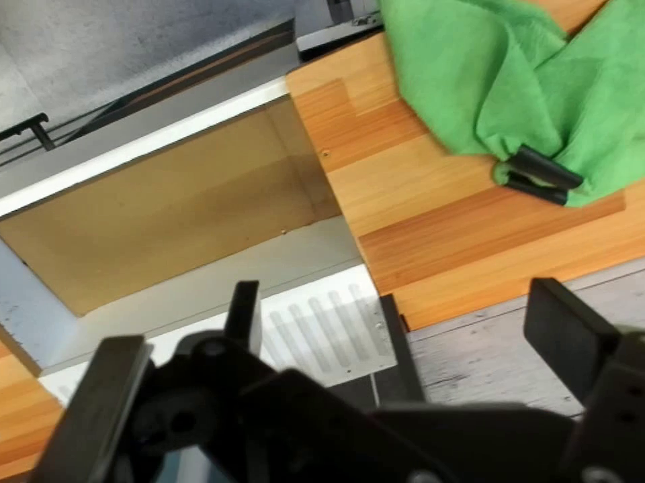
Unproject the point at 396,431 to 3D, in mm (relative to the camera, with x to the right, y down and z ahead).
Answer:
(12, 32, 82)

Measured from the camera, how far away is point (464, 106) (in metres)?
0.327

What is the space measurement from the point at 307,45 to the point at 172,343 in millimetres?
272

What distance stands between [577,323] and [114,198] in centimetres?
42.4

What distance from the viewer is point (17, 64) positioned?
2.798 ft

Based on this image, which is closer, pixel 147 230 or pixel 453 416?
pixel 453 416

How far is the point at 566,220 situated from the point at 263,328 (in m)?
0.261

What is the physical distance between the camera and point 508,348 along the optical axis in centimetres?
38.4

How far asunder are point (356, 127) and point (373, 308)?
0.525 ft

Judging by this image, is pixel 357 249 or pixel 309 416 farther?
pixel 357 249

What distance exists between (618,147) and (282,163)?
0.264 m

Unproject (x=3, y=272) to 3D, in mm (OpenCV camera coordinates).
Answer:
(-302, 29, 461)

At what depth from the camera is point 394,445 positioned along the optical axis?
7.5 cm

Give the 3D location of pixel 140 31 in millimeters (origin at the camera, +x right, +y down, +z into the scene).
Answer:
(-309, -358, 833)

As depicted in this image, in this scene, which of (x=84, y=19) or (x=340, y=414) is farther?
(x=84, y=19)

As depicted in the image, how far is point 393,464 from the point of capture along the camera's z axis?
7.2 centimetres

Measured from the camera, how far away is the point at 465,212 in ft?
1.252

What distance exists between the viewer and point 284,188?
46.6 centimetres

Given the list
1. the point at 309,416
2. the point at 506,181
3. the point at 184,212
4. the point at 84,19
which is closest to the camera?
the point at 309,416

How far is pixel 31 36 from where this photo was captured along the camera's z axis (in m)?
0.833

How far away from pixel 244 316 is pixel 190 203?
0.358m

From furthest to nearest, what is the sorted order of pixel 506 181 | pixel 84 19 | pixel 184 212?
pixel 84 19, pixel 184 212, pixel 506 181

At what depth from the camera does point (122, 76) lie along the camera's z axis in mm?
867
